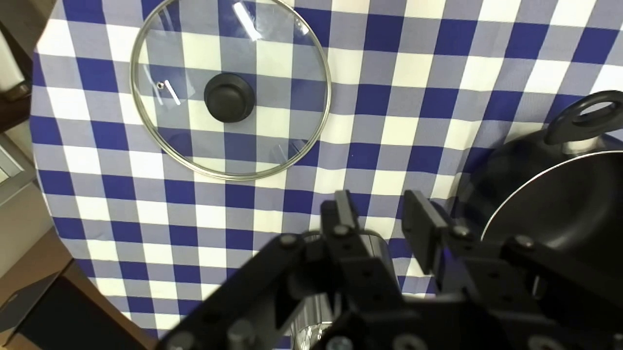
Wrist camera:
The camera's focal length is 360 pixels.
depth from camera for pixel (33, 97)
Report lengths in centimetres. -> 45.9 centimetres.
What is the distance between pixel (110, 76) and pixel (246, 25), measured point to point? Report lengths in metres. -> 0.185 metres.
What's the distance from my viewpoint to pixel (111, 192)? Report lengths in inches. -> 21.0 inches.
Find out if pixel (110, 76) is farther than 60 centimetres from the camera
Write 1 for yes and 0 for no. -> 0
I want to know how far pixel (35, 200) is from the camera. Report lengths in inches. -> 49.4 inches.
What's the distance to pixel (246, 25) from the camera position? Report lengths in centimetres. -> 41.8 centimetres.
